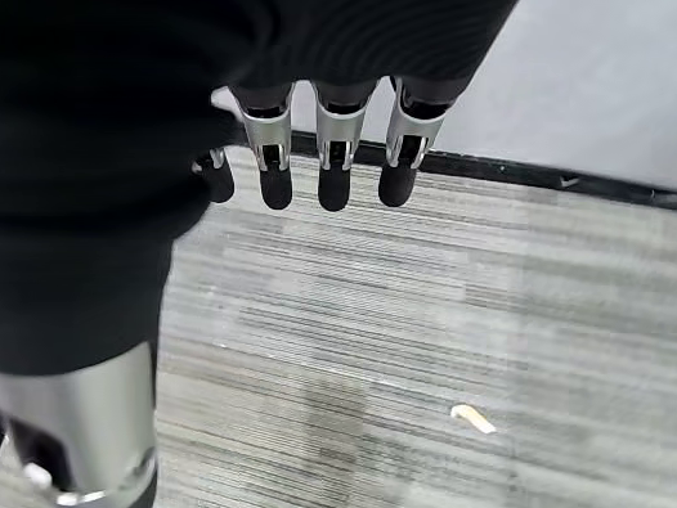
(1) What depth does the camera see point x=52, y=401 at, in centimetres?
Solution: approx. 6.0 cm
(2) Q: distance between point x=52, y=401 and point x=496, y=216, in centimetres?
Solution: approx. 72.3 cm
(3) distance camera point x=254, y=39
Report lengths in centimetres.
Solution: approx. 6.8 cm
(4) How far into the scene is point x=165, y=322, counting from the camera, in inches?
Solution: approx. 25.7 in
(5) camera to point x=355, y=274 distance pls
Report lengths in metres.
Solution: approx. 0.675 m
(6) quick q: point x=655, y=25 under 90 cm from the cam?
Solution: yes
